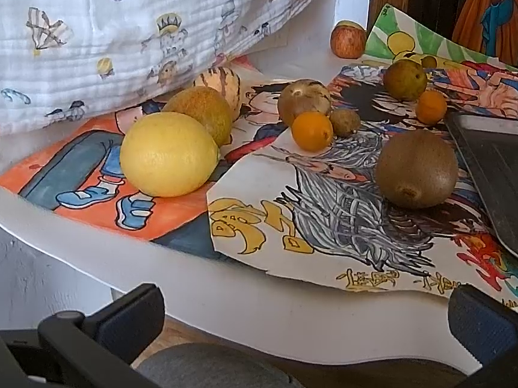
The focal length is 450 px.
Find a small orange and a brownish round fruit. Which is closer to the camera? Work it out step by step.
Small orange: pixel (310, 127), depth ≈ 36.3 cm
Brownish round fruit: pixel (417, 171), depth ≈ 27.9 cm
Depths: 27.9 < 36.3
Closer to the camera: brownish round fruit
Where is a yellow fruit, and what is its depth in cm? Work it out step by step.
Pixel: (167, 157)
Opposite edges: (129, 130), (206, 181)
Size in pixels = √((206 − 129)² + (181 − 130)²) = 92 px
Actual size ≈ 5.8 cm
Distance = focal length × actual size / size in pixels = 450 × 5.8 / 92 = 28.4 cm
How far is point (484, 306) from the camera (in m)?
0.11
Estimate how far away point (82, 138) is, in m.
0.33
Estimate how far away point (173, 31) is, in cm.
37.2
